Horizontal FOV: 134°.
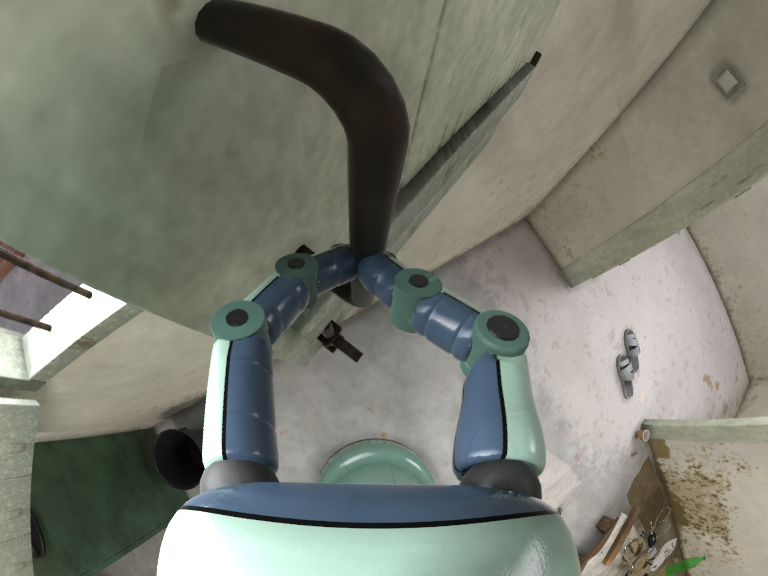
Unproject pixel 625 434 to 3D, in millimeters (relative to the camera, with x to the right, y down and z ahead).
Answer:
(1326, 804, 1331)

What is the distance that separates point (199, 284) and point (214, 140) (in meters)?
0.051

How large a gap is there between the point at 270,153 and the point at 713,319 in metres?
2.991

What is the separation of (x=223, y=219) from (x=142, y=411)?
1.200 meters

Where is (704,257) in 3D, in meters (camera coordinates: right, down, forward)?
(2.561, -0.244, 1.719)

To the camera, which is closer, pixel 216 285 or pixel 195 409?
pixel 216 285

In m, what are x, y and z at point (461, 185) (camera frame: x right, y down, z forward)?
(0.178, -0.236, 0.715)

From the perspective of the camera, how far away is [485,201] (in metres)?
0.939

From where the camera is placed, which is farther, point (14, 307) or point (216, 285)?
point (14, 307)

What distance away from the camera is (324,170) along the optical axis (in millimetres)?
124

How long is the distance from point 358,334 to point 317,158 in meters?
1.298

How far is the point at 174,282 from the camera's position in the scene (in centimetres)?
8.5

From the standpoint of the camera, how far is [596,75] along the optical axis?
0.501m

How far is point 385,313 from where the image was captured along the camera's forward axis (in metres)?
1.420

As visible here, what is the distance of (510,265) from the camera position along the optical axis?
1538 mm

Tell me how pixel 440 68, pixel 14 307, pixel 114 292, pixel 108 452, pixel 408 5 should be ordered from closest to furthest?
pixel 114 292
pixel 408 5
pixel 440 68
pixel 108 452
pixel 14 307

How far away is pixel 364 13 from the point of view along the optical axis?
0.237 feet

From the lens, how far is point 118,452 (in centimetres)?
84.8

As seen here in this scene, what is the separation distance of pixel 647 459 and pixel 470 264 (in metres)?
1.602

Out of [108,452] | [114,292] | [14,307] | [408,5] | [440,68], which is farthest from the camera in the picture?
[14,307]

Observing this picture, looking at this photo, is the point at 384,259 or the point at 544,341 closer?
the point at 384,259

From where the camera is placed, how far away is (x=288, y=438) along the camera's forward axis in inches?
48.55

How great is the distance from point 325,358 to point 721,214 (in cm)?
284.0
